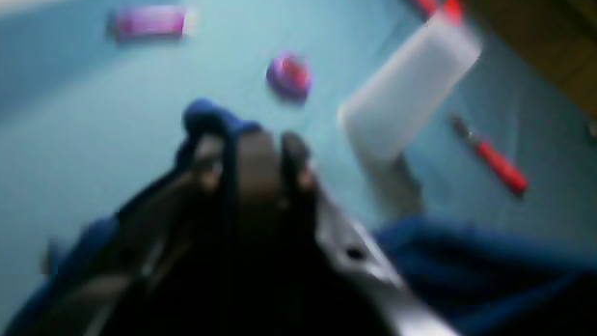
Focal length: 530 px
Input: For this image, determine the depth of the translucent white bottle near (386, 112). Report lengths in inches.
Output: I'd estimate 21.4 inches.
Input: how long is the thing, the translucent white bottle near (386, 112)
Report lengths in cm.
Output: I'd guess 16.2 centimetres.
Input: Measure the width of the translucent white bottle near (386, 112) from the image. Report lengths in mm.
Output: About 70 millimetres, judging by the image.
